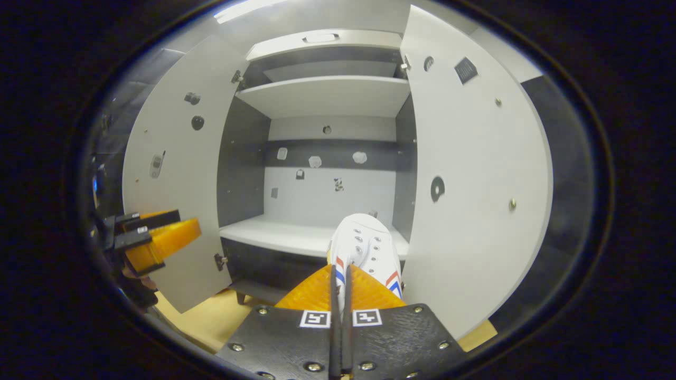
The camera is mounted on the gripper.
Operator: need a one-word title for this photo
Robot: Cabinet
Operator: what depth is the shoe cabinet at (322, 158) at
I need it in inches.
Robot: 24.2 in.
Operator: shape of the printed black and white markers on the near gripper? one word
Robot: Square
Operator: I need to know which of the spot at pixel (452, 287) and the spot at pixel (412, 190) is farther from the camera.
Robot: The spot at pixel (412, 190).
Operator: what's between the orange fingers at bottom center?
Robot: It's a white shoe with red and blue stripes.
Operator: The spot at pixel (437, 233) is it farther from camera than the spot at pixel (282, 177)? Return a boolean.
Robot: False
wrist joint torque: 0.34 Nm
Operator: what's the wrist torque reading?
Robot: 0.34 Nm
